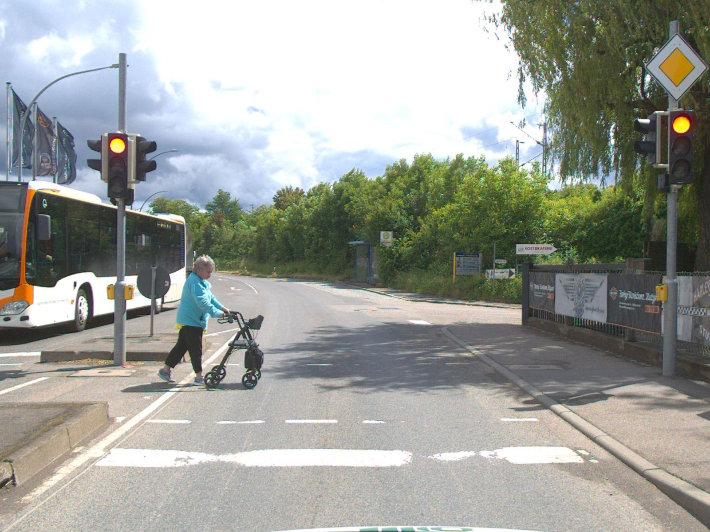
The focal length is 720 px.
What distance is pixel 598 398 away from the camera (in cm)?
761

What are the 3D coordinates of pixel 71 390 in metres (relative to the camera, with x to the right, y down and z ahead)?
(-3.30, 1.38, 8.47)

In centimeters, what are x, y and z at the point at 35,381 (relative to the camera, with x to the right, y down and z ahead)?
(-400, 138, 913)

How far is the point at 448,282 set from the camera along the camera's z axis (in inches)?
1423

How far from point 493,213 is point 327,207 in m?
29.7

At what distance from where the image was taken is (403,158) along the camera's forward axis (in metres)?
51.4

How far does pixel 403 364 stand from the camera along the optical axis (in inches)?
425

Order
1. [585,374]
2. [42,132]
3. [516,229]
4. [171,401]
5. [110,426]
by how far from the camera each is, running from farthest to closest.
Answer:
[516,229] > [42,132] > [585,374] > [171,401] > [110,426]

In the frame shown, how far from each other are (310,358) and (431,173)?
3904 cm

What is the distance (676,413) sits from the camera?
6.78 m

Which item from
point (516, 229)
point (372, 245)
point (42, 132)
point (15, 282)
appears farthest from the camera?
point (372, 245)

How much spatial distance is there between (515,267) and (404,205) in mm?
13457

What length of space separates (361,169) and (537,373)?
5581 centimetres

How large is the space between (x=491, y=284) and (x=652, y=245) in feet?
44.0

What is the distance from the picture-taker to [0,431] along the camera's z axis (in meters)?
5.70

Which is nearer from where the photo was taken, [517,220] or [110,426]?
[110,426]

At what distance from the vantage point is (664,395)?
25.2 ft

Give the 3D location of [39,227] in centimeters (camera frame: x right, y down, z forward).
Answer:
(-591, -69, 1362)

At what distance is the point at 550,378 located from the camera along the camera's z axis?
29.6ft

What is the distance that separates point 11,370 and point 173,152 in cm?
5017

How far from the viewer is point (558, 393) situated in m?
8.00

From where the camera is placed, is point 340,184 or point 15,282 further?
point 340,184

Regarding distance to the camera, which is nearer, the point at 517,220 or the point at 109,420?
the point at 109,420
